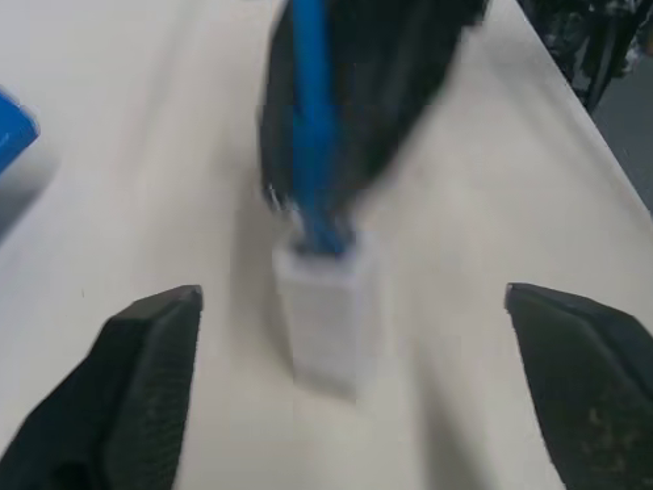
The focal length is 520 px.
Relative to the camera, the spot at (482, 482) sits at a depth of 0.119 m.
The camera sees the spot at (327, 330) at a depth of 0.117 m.
Measured in 3D, the distance from the spot at (527, 338) to the spot at (22, 263) is 0.155 m.
The spot at (572, 350) lies at roughly 0.079 m from the camera.
The direct distance between the spot at (132, 397) and the spot at (329, 210) works out to 0.048 m.
Depth comparison of the spot at (132, 397) and the spot at (527, 338): the farther is the spot at (527, 338).
